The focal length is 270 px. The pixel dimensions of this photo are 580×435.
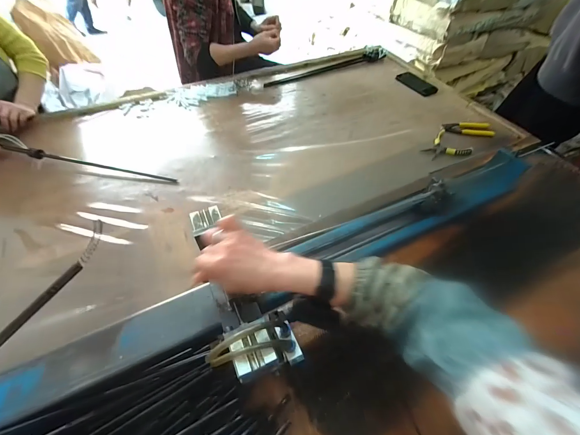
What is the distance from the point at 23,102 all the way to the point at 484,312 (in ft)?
4.239

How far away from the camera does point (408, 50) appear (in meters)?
1.695

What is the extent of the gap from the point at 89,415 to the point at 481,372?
1.567ft

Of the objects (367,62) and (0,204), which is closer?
(0,204)

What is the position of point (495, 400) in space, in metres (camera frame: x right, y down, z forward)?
(0.164, 0.146, 0.211)

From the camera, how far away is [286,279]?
1.126ft

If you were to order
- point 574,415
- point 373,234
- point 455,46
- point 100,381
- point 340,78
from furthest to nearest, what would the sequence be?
point 455,46
point 340,78
point 373,234
point 100,381
point 574,415

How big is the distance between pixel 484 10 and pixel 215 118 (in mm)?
1571

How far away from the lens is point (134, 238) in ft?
2.052

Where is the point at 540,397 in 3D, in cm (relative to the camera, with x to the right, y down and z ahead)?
(18.6, 13.4, 19.8)

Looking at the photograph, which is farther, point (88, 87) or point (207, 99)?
point (88, 87)

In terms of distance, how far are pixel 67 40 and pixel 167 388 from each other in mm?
2335

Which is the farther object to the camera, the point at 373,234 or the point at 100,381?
the point at 373,234

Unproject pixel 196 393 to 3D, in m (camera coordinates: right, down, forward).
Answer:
(-0.142, 0.270, 0.406)

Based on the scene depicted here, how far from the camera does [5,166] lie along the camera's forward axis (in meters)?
0.777

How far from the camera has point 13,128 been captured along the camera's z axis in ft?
2.574

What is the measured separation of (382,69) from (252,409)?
1.252 metres

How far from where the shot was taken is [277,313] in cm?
39.4

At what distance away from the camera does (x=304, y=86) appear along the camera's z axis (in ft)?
3.447

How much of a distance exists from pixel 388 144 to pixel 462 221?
14.32 inches

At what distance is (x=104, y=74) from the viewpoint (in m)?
1.853

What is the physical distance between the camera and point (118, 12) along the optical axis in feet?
5.912

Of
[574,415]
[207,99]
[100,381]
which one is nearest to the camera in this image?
[574,415]
